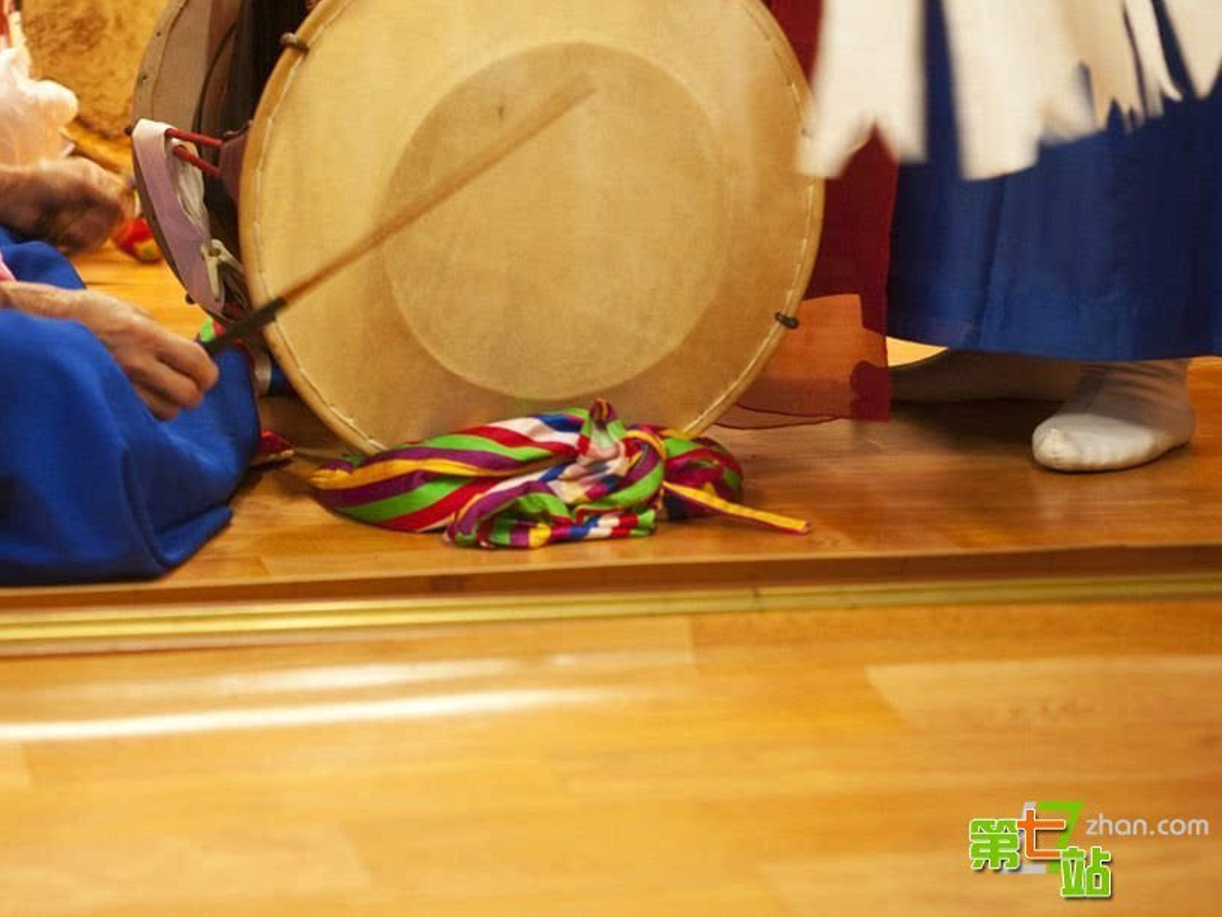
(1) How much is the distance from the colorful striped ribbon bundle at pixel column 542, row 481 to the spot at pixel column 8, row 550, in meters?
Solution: That's roughly 0.398 m.
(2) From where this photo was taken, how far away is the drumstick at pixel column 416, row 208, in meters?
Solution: I'd say 1.944 m.
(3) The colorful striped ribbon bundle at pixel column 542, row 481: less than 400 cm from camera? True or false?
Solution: true
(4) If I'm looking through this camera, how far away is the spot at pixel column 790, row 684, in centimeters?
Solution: Approximately 169.2 cm.
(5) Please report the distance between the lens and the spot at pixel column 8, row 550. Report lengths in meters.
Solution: 1.755 m.
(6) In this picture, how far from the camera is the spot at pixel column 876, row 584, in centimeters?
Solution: Close to 183.0 cm.
